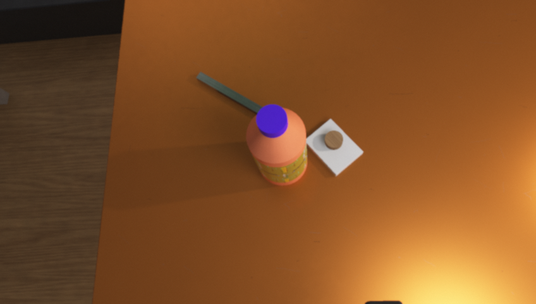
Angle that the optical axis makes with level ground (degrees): 71 deg
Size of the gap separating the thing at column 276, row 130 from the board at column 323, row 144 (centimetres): 0.6cm
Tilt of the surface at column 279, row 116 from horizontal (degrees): 0 deg
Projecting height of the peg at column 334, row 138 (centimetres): 1.0cm
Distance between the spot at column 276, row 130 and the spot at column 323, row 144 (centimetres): 14.7cm
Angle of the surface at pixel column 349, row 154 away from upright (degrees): 90 deg
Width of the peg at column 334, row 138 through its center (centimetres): 2.3cm
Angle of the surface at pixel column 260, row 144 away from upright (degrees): 33 deg
